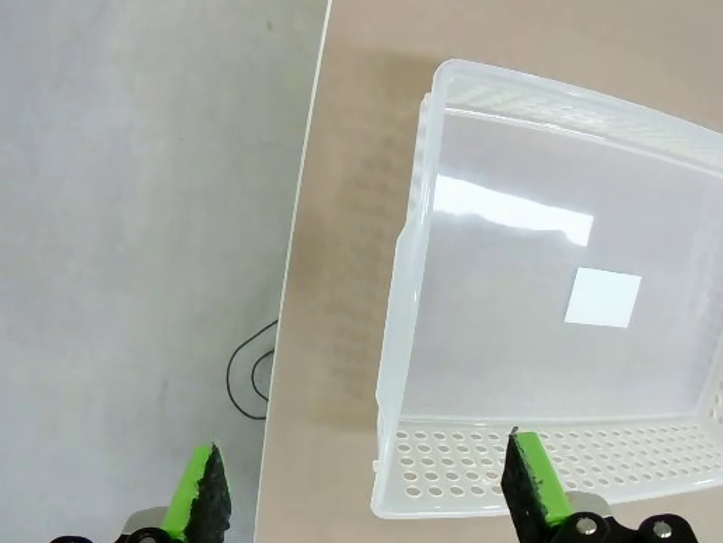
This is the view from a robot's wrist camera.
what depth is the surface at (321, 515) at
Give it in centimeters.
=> The surface at (321, 515) sits about 32.3 centimeters away.
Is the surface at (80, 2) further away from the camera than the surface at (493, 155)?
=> Yes.
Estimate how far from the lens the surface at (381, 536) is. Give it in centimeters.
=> The depth is 33.2 centimeters.
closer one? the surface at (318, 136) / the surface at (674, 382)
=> The surface at (318, 136), by the look of it.
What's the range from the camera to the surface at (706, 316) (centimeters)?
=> About 30.5 centimeters.
